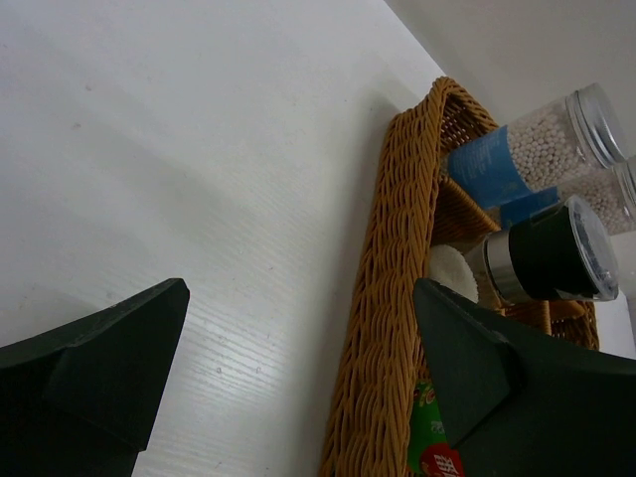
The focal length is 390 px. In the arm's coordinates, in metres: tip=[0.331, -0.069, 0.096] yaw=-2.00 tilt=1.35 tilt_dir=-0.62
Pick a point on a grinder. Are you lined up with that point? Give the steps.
Grinder: pixel (552, 258)
Going straight down, the gripper lands at: (202, 321)
Gap right in the picture ≈ 0.141 m
Gap up in the picture ≈ 0.031 m
Picture right, in the arm's axes = (cos(yaw), sin(yaw)) = (cos(-2.00), sin(-2.00)) = (-0.416, -0.909)
Picture up, in the arm's axes = (-sin(yaw), cos(yaw)) = (0.909, -0.416)
Move = gap right × picture right + gap up × picture up = 0.141 × (-0.416, -0.909) + 0.031 × (0.909, -0.416) = (-0.030, -0.141) m
New position = tip + move = (0.331, -0.069) + (-0.030, -0.141) = (0.301, -0.210) m
Length of the move = √((-0.030)² + (-0.141)²) = 0.144 m
Lined up (within 0.02 m)? 0.144 ≥ 0.02, so no
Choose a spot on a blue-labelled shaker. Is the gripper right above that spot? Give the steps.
Blue-labelled shaker: pixel (542, 149)
Going straight down, the gripper lands at: (202, 321)
Gap right in the picture ≈ 0.177 m
Gap up in the picture ≈ 0.122 m
Picture right, in the arm's axes = (cos(yaw), sin(yaw)) = (cos(-2.00), sin(-2.00)) = (-0.416, -0.909)
Picture up, in the arm's axes = (-sin(yaw), cos(yaw)) = (0.909, -0.416)
Move = gap right × picture right + gap up × picture up = 0.177 × (-0.416, -0.909) + 0.122 × (0.909, -0.416) = (0.037, -0.212) m
New position = tip + move = (0.331, -0.069) + (0.037, -0.212) = (0.368, -0.281) m
Length of the move = √(0.037² + (-0.212)²) = 0.215 m
Lined up (within 0.02 m)? 0.215 ≥ 0.02, so no
